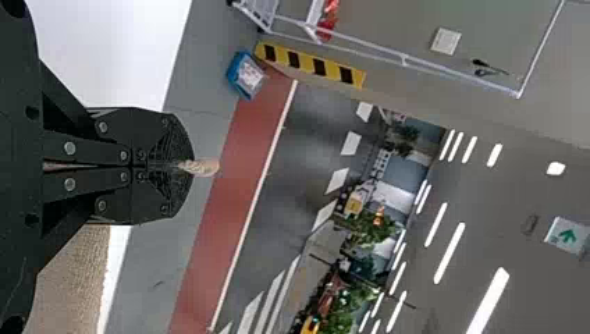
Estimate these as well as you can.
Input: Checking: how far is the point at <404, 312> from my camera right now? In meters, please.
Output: 7.328 m.
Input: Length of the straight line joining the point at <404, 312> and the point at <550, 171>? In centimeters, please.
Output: 546.3 cm.
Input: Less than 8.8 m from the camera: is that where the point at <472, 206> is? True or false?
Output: True.
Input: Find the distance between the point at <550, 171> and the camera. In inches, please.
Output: 124.4 in.
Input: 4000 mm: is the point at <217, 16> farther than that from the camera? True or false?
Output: False.
